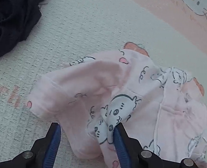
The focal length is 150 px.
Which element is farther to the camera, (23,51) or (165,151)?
(23,51)

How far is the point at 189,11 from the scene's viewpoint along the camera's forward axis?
1.429 feet

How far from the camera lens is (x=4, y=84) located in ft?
0.48

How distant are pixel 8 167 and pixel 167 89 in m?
0.15

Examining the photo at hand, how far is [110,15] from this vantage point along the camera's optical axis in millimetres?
256

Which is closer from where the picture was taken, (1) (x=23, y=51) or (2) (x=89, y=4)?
(1) (x=23, y=51)

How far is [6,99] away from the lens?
14.3 cm

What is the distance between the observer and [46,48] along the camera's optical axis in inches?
7.25

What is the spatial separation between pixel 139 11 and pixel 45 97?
0.931 ft

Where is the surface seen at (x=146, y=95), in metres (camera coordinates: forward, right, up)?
(0.131, 0.039, -0.010)

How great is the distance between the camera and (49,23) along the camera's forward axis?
199 mm

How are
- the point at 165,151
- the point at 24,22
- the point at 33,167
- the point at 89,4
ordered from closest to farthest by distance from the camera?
the point at 33,167 → the point at 165,151 → the point at 24,22 → the point at 89,4

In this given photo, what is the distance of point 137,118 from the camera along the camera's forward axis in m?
0.13

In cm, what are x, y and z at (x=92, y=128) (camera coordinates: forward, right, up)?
(13.5, -1.0, -4.2)

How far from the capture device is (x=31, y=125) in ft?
0.48

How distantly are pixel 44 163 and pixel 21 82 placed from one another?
0.388 feet

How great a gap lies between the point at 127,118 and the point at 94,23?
174mm

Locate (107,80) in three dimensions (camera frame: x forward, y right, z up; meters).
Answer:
(0.137, 0.003, 0.003)

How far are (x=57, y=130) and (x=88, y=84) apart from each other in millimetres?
50

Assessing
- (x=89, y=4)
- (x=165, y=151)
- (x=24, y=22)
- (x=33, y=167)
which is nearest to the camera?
(x=33, y=167)

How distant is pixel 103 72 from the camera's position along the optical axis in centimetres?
13.4

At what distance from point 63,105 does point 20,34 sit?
0.358 ft

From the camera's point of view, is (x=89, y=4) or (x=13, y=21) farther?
(x=89, y=4)
